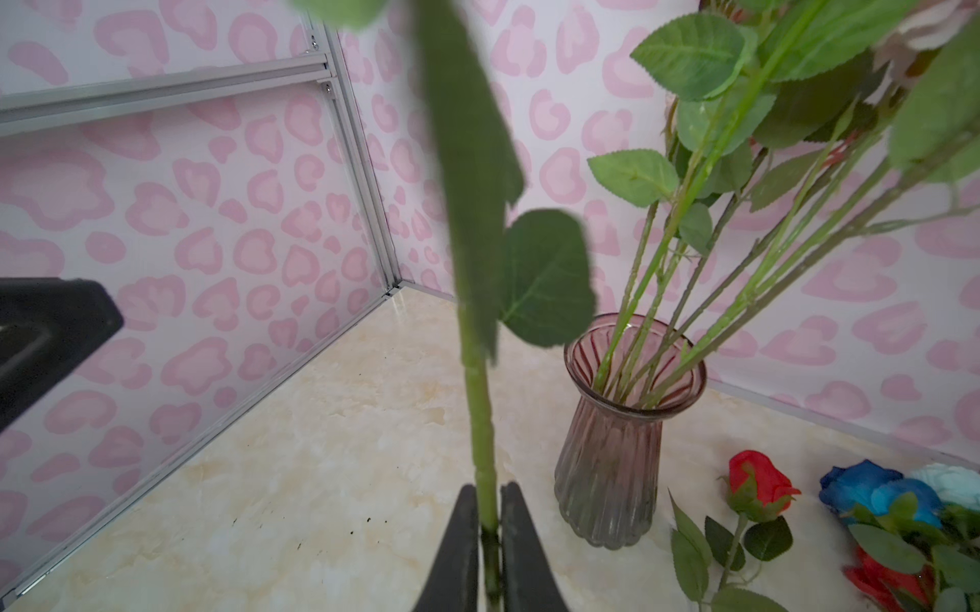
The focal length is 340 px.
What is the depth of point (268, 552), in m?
0.37
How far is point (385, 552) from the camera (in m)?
0.36
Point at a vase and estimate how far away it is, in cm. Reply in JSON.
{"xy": [607, 466], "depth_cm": 28.6}
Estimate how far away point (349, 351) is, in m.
0.61
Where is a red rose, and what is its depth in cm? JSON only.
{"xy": [763, 491], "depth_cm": 33.4}
